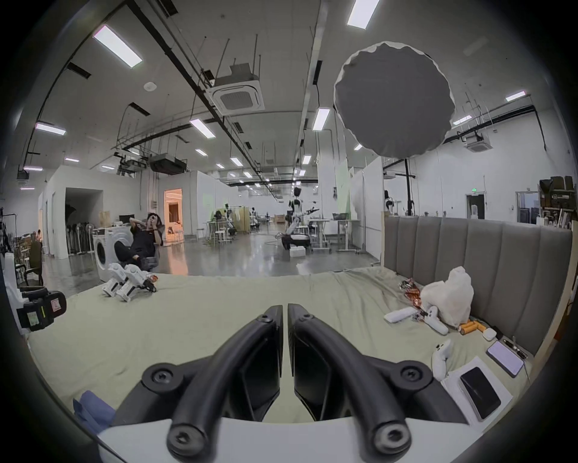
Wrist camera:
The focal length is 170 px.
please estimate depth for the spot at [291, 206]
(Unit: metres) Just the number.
4.27
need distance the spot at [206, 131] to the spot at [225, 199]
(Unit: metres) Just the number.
3.38
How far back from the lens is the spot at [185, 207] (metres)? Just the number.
6.27
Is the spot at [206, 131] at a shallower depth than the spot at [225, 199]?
yes
